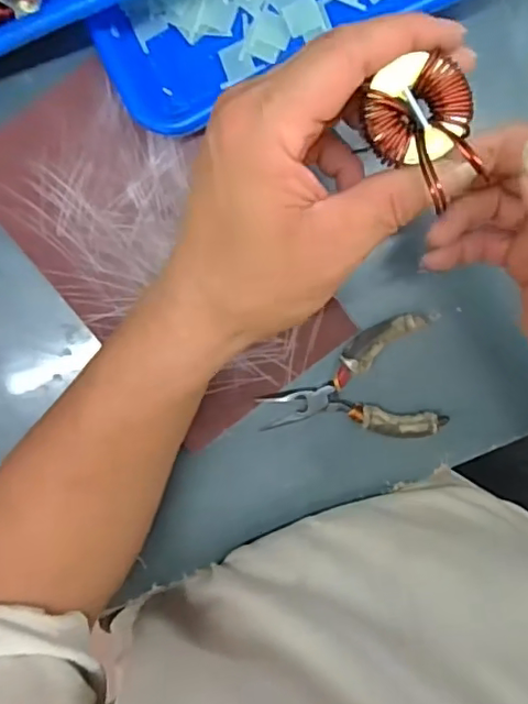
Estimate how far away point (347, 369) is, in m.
0.39
